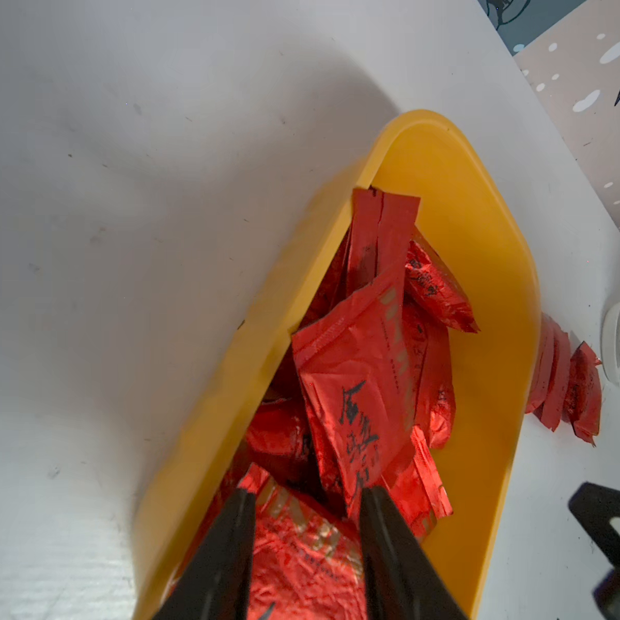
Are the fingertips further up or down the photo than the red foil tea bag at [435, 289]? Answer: Down.
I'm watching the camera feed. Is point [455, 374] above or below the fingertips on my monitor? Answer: Above.
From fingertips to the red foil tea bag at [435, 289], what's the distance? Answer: About 12.8 cm.
